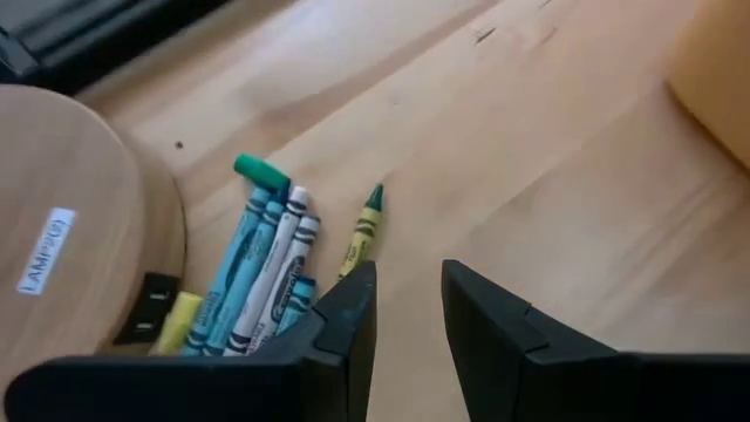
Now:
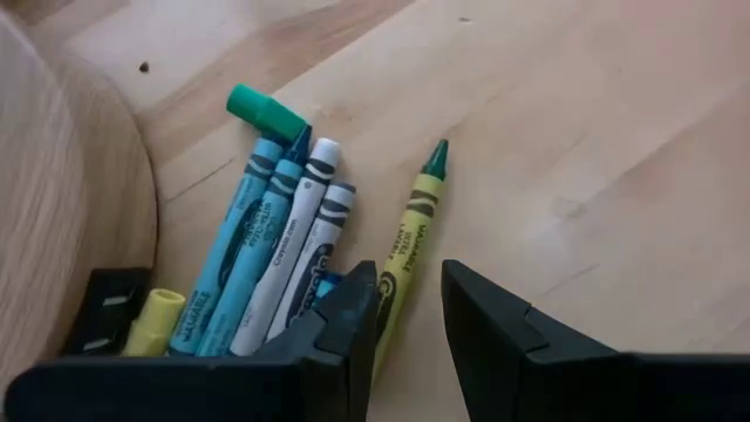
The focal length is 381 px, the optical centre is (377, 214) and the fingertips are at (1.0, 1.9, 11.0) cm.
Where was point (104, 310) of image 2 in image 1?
[151, 301]
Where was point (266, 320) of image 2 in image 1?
[258, 309]
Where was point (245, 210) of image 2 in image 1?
[245, 236]
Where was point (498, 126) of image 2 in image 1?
[418, 173]
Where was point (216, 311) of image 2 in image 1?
[224, 304]
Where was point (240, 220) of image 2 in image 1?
[241, 243]
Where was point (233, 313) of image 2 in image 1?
[235, 305]
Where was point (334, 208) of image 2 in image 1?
[305, 232]
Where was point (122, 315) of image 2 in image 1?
[160, 309]
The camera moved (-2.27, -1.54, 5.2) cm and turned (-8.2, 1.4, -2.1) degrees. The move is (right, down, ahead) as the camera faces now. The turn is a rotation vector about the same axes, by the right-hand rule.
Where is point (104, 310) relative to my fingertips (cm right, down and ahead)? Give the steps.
In image 1: (151, 301)
Lens distortion: small
With the camera's turn undone = (151, 301) rotated by (8.2, -1.4, 2.1) degrees = (141, 238)
Shift in y = 238 - 310 = -72 px
Pixels from centre = 238 - 214 = 24 px
Depth = (focal length * move down - pixels from centre * move ahead) / shift = (381 * (-1.54) - 24 * 5.2) / (-72) = (-586.74 - 124.8) / (-72) = -711.54 / (-72) = 9.9 cm
Right of the camera = (x - centre x) * depth / focal length = (104 - 377) * 9.9 / 381 = -7.1 cm
Down from the camera = (y - centre y) * depth / focal length = (310 - 214) * 9.9 / 381 = 2.5 cm
Offset = (right, down, depth) - fingertips = (-7.1, 2.5, 9.9) - (1.0, 1.9, 11.0) = (-8.1, 0.6, -1.1) cm
Would closing now pinch that exact spot? no
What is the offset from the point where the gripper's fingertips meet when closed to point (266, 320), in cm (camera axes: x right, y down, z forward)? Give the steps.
In image 1: (258, 309)
Lens distortion: small
With the camera's turn undone = (258, 309) rotated by (8.2, -1.4, 2.1) degrees = (248, 249)
Shift in y = 249 - 320 = -71 px
Pixels from centre = 249 - 214 = 35 px
Depth = (focal length * move down - pixels from centre * move ahead) / shift = (381 * (-1.54) - 35 * 5.2) / (-71) = (-586.74 - 182) / (-71) = -768.74 / (-71) = 10.8 cm
Right of the camera = (x - centre x) * depth / focal length = (266 - 377) * 10.8 / 381 = -3.1 cm
Down from the camera = (y - centre y) * depth / focal length = (320 - 214) * 10.8 / 381 = 3.0 cm
Offset = (right, down, depth) - fingertips = (-3.1, 3.0, 10.8) - (1.0, 1.9, 11.0) = (-4.1, 1.1, -0.2) cm
Would closing now pinch that exact spot? maybe
